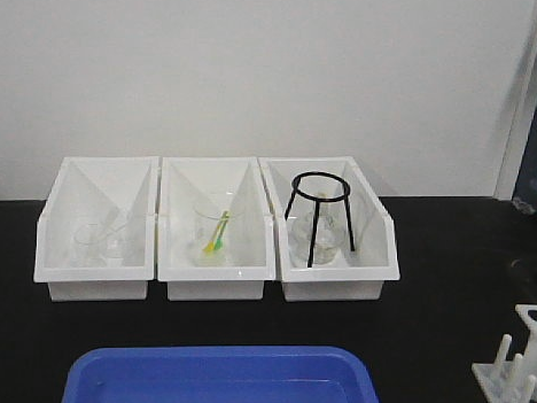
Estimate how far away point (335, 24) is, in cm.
89.5
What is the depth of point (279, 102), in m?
0.946
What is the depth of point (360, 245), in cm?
85.2
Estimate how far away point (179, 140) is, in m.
0.973
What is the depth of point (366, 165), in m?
0.999
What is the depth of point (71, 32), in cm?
89.0
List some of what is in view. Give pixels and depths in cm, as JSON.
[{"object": "glass flask in right bin", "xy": [329, 246], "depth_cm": 85.8}, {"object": "glassware in left bin", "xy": [94, 243], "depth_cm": 87.5}, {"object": "beaker in middle bin", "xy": [212, 219], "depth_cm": 93.6}, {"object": "black wire tripod stand", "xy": [309, 173], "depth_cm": 91.4}]
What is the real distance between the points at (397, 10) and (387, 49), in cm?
6.3
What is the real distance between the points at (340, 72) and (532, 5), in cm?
31.1
